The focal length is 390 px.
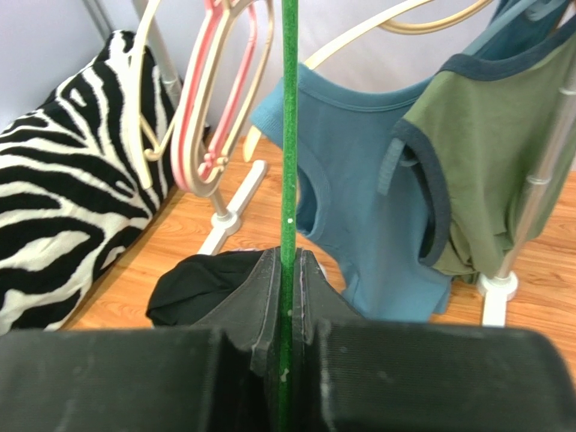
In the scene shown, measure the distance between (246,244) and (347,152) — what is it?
0.437 meters

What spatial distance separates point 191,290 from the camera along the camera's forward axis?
586mm

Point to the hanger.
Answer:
(252, 143)

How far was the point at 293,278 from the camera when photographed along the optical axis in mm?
113

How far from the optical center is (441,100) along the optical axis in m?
0.321

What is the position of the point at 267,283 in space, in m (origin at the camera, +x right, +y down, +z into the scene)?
(-0.006, 0.018, 0.106)

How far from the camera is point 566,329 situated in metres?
0.581

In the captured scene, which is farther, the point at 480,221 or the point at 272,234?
the point at 272,234

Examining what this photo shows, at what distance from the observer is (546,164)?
427mm

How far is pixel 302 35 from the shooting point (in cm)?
77.3

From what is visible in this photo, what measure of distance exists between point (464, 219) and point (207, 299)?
363 millimetres

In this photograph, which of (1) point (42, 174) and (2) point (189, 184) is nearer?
(2) point (189, 184)

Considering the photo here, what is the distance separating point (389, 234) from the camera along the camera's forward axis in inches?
20.04

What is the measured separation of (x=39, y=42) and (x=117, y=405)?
996 mm

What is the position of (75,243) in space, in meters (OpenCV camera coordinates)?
(-0.401, 0.051, 0.723)

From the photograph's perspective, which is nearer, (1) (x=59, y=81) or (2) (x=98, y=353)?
(2) (x=98, y=353)

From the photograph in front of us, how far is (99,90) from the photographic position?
0.789m

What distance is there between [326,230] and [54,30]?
77.1 centimetres
